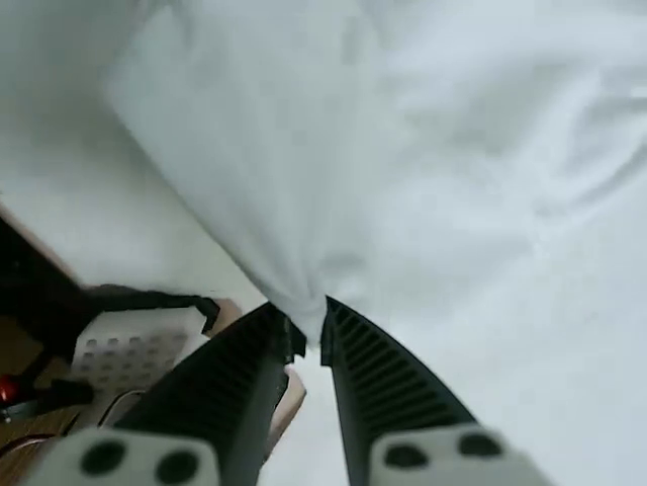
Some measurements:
In this picture, how far from the camera is the spot at pixel [200, 289]?
[1] 21.1 centimetres
[2] 14.2 centimetres
1
What depth would a depth sensor at the camera report for the spot at pixel [594, 365]?
[1] 41.6 centimetres
[2] 21.8 centimetres
2
distance camera the spot at pixel [376, 270]
[1] 9.7 centimetres
[2] 13.8 centimetres
[3] 19.8 centimetres
3
